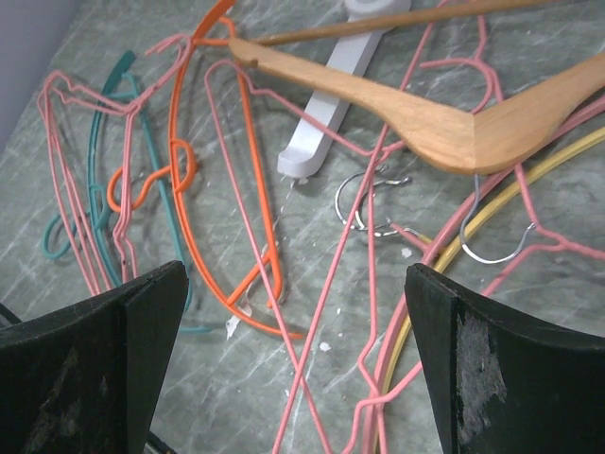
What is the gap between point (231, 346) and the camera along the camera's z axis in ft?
1.04

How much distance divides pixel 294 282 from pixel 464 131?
6.78 inches

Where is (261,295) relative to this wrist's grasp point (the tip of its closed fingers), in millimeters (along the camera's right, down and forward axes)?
(-38, 44, 170)

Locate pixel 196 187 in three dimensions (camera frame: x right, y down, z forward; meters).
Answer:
(-0.117, -0.038, 0.383)

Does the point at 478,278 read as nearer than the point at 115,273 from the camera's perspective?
Yes

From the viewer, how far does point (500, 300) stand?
24.7 centimetres

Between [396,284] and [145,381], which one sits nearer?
[145,381]

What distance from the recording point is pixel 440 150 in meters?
0.25

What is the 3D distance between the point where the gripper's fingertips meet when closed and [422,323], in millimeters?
50

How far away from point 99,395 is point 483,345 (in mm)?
90

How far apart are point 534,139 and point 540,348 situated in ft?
0.70

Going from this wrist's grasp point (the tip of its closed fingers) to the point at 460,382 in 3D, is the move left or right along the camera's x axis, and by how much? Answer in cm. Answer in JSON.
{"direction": "right", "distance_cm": 4.2}

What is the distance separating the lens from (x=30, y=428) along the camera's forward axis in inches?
2.69

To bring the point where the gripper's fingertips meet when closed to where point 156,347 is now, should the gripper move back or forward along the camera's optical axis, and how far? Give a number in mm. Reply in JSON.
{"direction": "back", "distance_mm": 29}

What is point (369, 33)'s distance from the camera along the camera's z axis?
33.0cm

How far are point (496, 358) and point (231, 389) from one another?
10.78 inches

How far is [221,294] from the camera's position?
1.047 feet

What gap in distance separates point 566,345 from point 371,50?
32.9 cm

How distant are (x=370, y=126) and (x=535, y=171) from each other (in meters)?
0.13

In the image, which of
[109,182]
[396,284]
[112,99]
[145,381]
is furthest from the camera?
[112,99]

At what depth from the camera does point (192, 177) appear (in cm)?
37.1

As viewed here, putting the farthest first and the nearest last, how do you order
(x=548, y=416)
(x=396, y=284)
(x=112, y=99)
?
(x=112, y=99), (x=396, y=284), (x=548, y=416)

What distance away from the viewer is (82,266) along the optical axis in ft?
1.23

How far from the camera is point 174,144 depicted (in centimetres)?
38.9

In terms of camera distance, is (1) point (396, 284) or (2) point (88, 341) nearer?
(2) point (88, 341)

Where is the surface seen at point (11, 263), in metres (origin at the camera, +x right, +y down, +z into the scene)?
(-0.384, 0.050, 0.474)

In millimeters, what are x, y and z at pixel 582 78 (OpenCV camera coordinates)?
(177, -94, 239)
